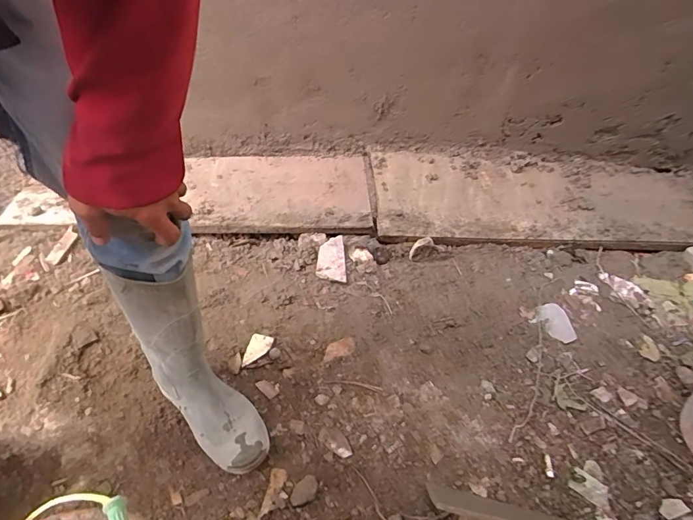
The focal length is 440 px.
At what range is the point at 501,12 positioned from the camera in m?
1.069

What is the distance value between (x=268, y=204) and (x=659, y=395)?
0.974 metres

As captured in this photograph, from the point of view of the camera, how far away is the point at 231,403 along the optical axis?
2.459 ft

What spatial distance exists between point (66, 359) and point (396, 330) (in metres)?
0.653

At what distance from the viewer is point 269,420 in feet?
2.581

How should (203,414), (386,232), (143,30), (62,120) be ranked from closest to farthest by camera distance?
(143,30)
(62,120)
(203,414)
(386,232)

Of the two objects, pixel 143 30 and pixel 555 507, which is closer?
pixel 143 30

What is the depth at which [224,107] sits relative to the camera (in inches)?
45.90

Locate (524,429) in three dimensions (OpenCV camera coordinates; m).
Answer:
(0.333, 0.318, 0.838)

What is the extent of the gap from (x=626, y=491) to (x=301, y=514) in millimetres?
561

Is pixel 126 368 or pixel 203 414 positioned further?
pixel 126 368

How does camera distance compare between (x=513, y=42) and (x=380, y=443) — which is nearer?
(x=380, y=443)

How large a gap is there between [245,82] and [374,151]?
0.403 m

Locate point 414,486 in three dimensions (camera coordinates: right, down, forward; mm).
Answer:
(113, 376, 736)

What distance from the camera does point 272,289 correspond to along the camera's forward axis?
1.019m

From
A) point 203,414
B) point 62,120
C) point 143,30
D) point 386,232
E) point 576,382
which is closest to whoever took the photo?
point 143,30

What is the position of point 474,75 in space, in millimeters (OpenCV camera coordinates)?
(339, -490, 1181)

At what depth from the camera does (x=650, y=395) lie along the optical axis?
0.935 m

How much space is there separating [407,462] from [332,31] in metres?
0.972

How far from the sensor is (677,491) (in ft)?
2.614

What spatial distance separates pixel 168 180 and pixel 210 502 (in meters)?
0.520

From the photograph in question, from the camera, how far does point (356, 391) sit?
0.842 metres

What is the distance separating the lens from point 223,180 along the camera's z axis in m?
1.190
